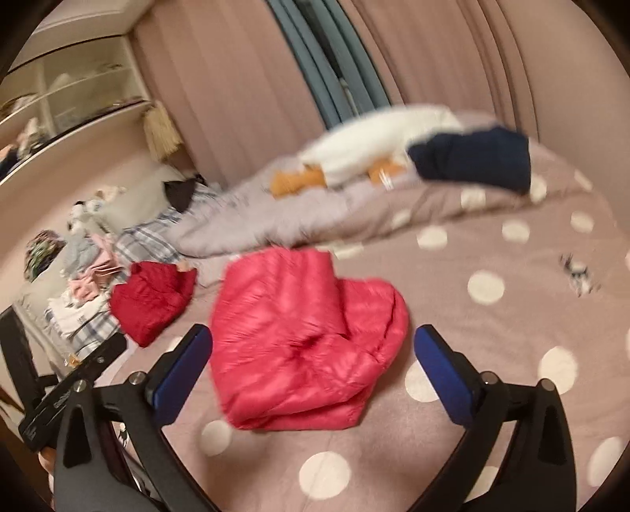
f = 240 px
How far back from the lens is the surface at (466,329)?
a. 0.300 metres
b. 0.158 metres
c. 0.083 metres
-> a.
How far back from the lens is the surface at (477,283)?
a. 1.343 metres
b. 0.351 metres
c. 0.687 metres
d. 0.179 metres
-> b.
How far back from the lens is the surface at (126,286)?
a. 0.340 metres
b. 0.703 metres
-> b.
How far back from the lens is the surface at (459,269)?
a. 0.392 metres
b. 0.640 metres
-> a.
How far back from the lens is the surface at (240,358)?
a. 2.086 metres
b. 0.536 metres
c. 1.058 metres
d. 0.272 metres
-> d.
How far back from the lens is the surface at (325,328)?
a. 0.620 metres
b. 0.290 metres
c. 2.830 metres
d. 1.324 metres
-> b.
